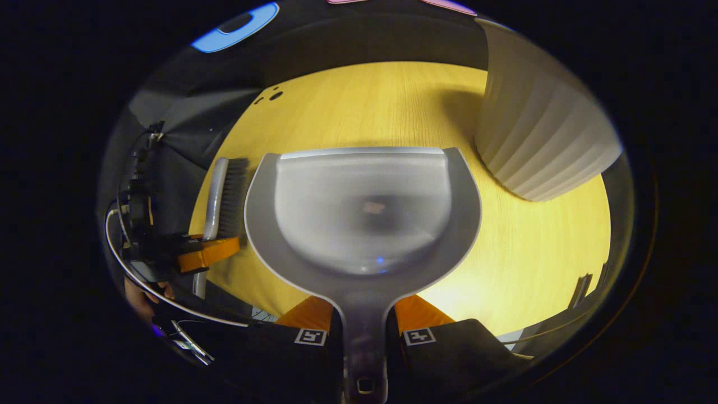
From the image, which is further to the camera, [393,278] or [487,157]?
[487,157]

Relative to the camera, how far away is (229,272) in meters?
0.251

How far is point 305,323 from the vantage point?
0.250 ft

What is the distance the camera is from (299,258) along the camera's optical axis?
152 millimetres

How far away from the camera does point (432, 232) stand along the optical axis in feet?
0.513

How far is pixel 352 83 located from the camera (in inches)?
13.80

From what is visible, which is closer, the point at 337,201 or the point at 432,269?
the point at 432,269

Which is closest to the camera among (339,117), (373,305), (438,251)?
(373,305)

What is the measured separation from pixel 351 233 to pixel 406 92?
0.351m

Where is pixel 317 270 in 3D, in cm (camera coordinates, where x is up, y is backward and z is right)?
(-6.4, -14.6, -3.8)

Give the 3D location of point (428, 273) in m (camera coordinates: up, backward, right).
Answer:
(-0.058, -0.121, 0.052)

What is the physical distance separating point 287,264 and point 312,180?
0.315 feet

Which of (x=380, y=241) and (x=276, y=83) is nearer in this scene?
(x=380, y=241)

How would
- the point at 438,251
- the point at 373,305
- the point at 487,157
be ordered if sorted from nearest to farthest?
the point at 373,305, the point at 438,251, the point at 487,157

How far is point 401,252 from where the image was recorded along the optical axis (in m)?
0.154

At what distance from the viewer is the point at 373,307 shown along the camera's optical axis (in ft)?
0.321

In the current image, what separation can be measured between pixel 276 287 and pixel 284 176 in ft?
0.606

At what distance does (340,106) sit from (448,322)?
1.350 ft

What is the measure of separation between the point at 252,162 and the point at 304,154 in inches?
9.17

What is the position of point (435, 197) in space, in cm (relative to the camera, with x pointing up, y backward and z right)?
(1.0, -16.4, 7.3)

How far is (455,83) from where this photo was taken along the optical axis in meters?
0.291

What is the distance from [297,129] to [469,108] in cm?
36.0

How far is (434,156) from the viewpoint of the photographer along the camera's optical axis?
168 millimetres
